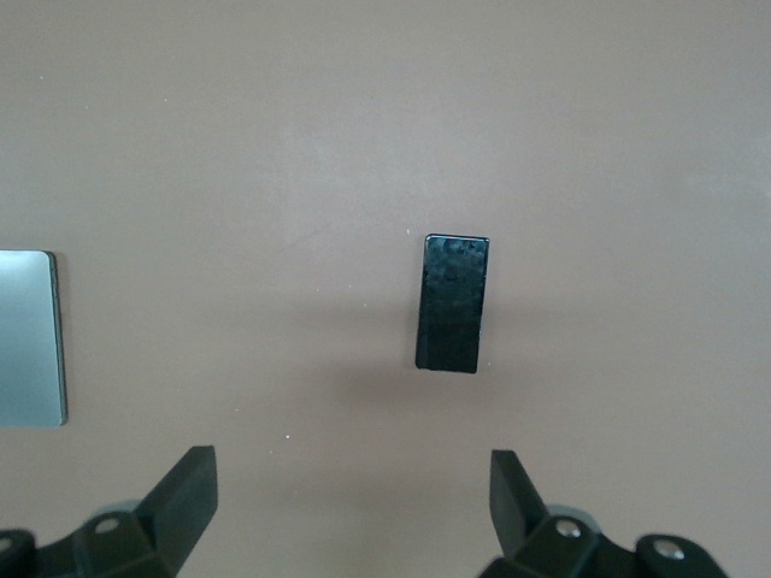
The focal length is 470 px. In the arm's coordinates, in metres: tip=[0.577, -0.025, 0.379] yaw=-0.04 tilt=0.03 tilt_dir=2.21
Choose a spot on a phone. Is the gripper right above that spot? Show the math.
Phone: at (453, 259)
Where the gripper would land: (382, 311)
Offset right in the picture ≈ 0.082 m
Offset up in the picture ≈ 0.060 m
Picture right, in the arm's axes = (cos(yaw), sin(yaw)) = (cos(-0.04), sin(-0.04)) = (0.999, -0.040)
Picture up, in the arm's axes = (-sin(yaw), cos(yaw)) = (0.040, 0.999)
Move = offset right × picture right + offset up × picture up = 0.082 × (0.999, -0.040) + 0.060 × (0.040, 0.999) = (0.084, 0.057) m
Target = tip + move = (0.577, -0.025) + (0.084, 0.057) = (0.661, 0.032) m
Length of the move = √(0.084² + 0.057²) = 0.102 m
Lined up (within 0.02 m)? 0.102 ≥ 0.02, so no
